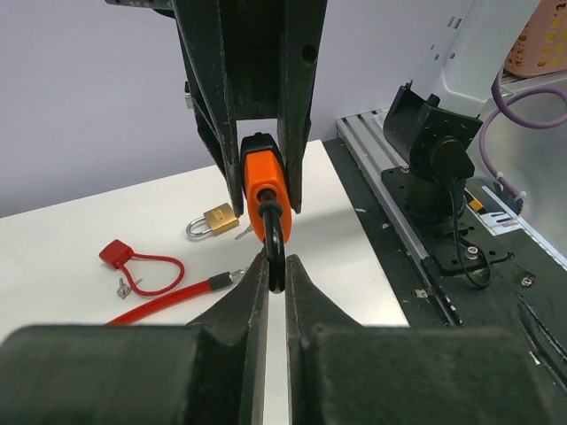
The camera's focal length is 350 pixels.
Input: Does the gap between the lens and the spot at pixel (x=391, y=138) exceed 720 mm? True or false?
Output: False
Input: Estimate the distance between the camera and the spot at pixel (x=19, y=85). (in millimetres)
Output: 566 mm
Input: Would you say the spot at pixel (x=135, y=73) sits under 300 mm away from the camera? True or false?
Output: False
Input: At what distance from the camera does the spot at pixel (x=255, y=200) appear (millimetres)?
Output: 154 mm
